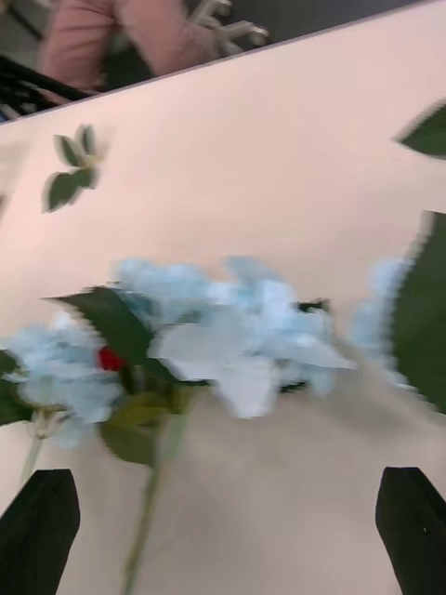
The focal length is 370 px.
Q1. From where the camera is, is the blue flowers at pixel (232, 345) the more distant one compared to point (38, 193)? Answer yes or no.
A1. No.

Q2. Tell me the distance from the viewpoint to point (68, 63). (Unit: mm) Use a full sentence.
A2. In this image, the depth of point (68, 63) is roughly 1310 mm.

Q3. If you measured straight from point (183, 168) to the blue flowers at pixel (232, 345) with a ruler, what would you get? (Unit: mm) Use a full sentence.
A3. Point (183, 168) and the blue flowers at pixel (232, 345) are 309 mm apart.

Q4. What is the depth value of point (183, 168)? (Unit: mm) Use a full sentence.
A4. The distance between the lens and point (183, 168) is 439 mm.

Q5. How distant is point (68, 63) from point (73, 222)? (Unit: mm) Use a full sentence.
A5. The estimated distance from point (68, 63) to point (73, 222) is 1110 mm.

Q6. How far is point (417, 56) away from point (336, 224)? (Unit: mm) Use a full sentence.
A6. The 3D distance between point (417, 56) and point (336, 224) comes to 160 mm.

